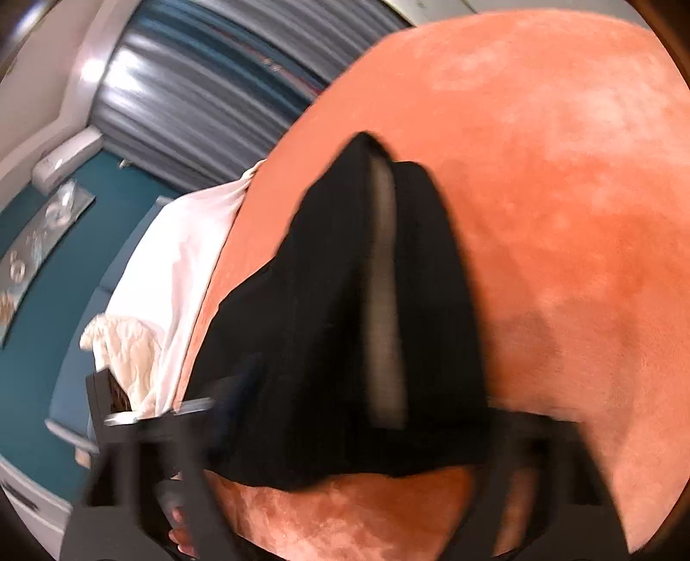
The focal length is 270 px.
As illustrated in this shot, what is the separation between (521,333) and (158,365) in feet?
2.759

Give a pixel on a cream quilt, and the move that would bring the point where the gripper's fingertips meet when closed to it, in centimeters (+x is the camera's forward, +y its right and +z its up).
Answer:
(124, 349), offset (49.0, -68.5, -16.6)

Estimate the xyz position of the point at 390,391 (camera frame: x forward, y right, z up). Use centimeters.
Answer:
(10.3, 2.0, -4.4)

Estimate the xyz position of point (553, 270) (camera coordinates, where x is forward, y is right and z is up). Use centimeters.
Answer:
(8.5, 8.6, 0.6)

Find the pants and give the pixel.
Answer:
[345, 323]

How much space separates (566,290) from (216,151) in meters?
2.549

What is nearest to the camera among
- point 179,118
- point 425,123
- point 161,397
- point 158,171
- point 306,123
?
point 425,123

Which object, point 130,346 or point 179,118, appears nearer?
point 130,346

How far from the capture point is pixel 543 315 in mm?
82

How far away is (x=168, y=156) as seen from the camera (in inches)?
77.47

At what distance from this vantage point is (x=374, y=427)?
3.95 inches

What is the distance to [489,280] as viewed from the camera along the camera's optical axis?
10.9 centimetres

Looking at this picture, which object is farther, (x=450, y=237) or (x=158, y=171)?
(x=158, y=171)

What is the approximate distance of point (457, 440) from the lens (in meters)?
0.082

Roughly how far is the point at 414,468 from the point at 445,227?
120mm

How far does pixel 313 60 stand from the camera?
1.406m

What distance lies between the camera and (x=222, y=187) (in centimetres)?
128.2

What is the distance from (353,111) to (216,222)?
0.823 m

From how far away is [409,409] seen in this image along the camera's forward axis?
96 mm
